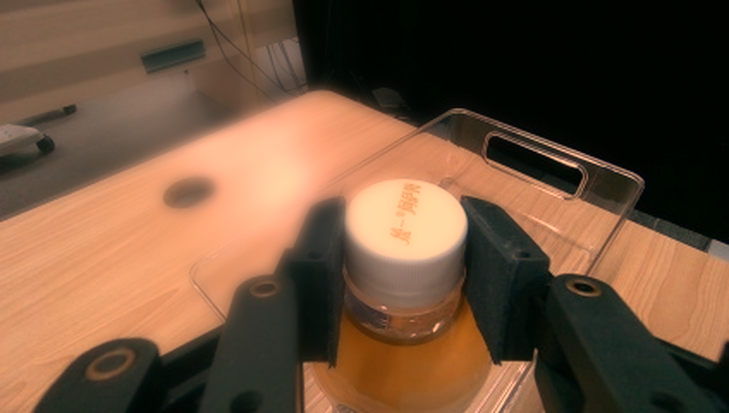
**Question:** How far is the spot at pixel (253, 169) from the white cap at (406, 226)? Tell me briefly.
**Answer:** About 334 millimeters.

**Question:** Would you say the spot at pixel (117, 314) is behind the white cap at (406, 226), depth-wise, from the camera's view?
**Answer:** Yes

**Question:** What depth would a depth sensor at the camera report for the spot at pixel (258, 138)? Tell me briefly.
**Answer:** Roughly 442 millimeters.

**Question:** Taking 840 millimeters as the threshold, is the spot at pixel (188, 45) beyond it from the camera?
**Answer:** Yes

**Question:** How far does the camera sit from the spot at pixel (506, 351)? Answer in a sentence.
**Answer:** It's 78 millimeters away.

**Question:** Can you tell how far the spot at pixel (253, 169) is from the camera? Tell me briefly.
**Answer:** Depth: 395 millimeters.

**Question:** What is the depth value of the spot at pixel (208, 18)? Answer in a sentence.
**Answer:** That's 1271 millimeters.

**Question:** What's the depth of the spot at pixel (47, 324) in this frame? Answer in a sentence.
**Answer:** It's 260 millimeters away.

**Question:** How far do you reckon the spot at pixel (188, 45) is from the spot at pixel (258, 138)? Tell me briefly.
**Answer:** Approximately 1079 millimeters.

